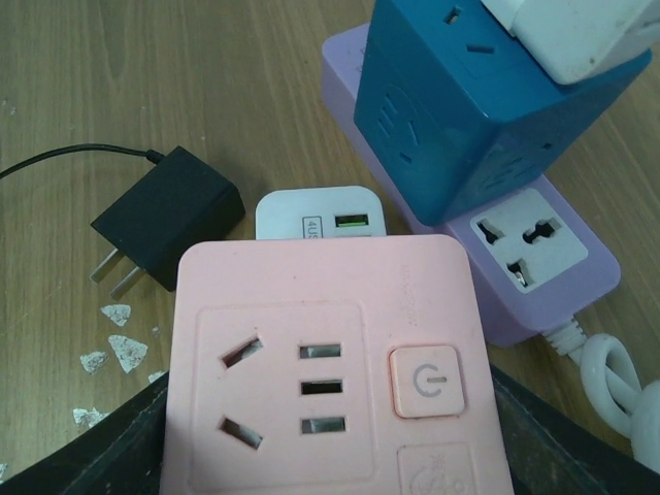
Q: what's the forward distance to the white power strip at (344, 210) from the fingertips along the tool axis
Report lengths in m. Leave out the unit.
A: 0.073
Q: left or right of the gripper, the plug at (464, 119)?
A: right
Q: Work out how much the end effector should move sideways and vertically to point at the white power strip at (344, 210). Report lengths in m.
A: 0.005 right, then 0.017 up
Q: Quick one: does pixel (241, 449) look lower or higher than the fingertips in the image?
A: lower
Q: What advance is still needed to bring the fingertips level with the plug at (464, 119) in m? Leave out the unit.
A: 0.037
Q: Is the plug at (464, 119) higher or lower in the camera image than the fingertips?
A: higher
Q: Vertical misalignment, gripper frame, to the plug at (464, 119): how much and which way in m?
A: 0.056 up
